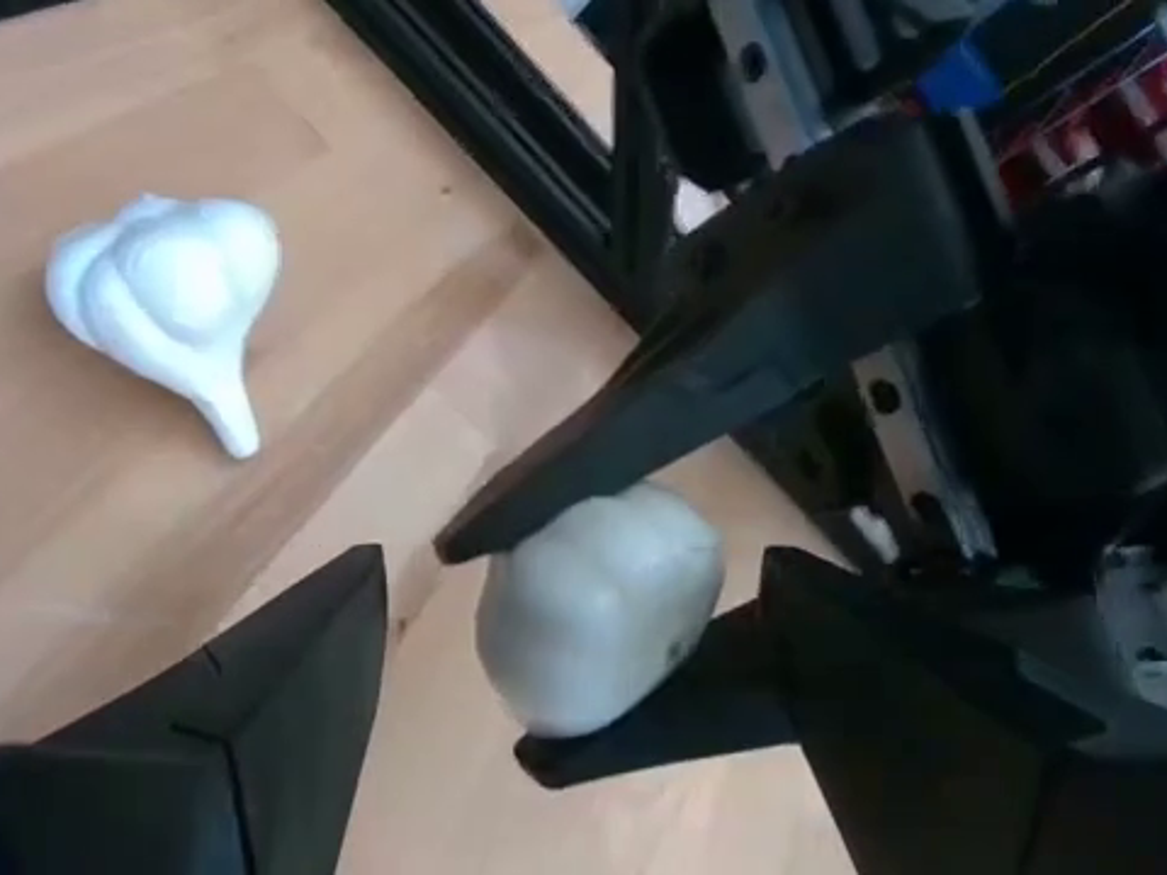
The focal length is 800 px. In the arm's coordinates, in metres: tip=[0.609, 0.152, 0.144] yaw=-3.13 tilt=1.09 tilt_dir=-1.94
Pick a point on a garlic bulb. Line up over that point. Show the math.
Garlic bulb: at (161, 278)
Going straight down, the gripper lands at: (573, 575)
Gap right in the picture ≈ -0.055 m
Gap up in the picture ≈ 0.098 m
Picture right, in the arm's axes = (cos(yaw), sin(yaw)) = (cos(-3.13), sin(-3.13)) = (-1.000, -0.012)
Picture up, in the arm's axes = (-sin(yaw), cos(yaw)) = (0.012, -1.000)
Move = gap right · picture right + gap up · picture up = -0.055 · (-1.000, -0.012) + 0.098 · (0.012, -1.000) = (0.056, -0.097) m
Goal = tip + move = (0.609, 0.152) + (0.056, -0.097) = (0.665, 0.055) m
Distance to move = √(0.056² + (-0.097)²) = 0.112 m
Lined up before moving (within 0.02 m)? 0.112 ≥ 0.02, so no
